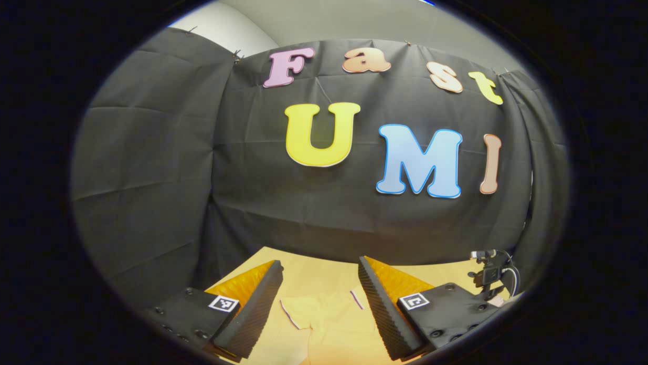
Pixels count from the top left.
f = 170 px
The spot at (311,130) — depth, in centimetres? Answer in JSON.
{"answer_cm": 75.6}
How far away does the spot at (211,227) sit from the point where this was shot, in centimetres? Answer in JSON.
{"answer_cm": 87.7}
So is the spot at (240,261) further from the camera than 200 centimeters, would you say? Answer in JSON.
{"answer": false}
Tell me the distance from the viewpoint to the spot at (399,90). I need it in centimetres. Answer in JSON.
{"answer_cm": 64.3}
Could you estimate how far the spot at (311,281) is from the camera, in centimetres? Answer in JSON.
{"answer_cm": 55.3}
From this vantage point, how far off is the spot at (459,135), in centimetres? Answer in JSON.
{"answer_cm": 55.1}
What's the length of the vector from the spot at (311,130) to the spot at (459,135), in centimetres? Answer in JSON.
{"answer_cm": 70.3}
